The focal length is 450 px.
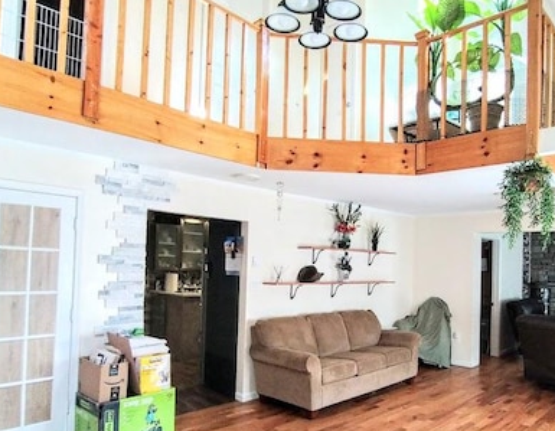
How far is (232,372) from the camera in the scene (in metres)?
4.65

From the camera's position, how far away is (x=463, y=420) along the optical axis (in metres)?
3.90

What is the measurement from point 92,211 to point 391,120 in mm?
4434

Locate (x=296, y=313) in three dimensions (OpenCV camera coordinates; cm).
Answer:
(23, 113, 505)

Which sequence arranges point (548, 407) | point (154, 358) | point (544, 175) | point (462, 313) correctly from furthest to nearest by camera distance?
point (462, 313) > point (548, 407) > point (154, 358) > point (544, 175)

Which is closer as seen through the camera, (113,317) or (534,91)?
(534,91)

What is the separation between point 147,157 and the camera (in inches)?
146

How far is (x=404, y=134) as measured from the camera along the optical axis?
4.86 m

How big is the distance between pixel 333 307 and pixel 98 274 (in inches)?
111

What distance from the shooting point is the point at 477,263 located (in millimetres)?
6039

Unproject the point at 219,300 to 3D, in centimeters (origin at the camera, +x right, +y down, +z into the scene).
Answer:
(-60, 93, 492)

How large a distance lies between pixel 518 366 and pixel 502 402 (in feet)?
6.40

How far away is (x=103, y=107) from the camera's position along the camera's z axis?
2926mm

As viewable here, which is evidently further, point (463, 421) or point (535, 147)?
point (463, 421)

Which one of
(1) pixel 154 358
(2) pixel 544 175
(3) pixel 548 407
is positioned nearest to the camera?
(2) pixel 544 175

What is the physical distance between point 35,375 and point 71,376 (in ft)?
0.78

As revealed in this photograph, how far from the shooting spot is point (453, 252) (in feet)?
20.5

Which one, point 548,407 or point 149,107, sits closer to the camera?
point 149,107

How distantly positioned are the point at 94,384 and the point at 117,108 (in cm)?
194

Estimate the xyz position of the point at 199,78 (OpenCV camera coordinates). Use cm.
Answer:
(-75, -135, 477)

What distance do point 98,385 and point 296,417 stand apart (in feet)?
5.73

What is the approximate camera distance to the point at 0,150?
132 inches

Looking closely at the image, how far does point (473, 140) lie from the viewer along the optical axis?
3.37 meters
